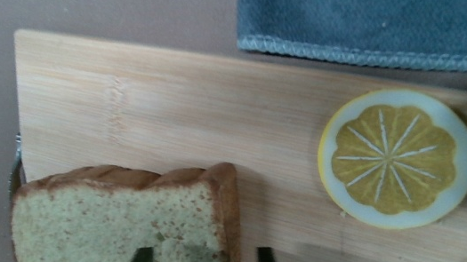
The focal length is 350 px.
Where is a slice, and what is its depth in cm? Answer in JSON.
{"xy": [397, 152], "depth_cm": 13.6}
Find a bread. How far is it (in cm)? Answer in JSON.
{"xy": [82, 221], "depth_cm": 18.4}
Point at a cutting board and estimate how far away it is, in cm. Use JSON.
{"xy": [102, 101], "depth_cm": 18.3}
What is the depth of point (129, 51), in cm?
17.0
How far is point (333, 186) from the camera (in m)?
0.15
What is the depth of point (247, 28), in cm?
14.9
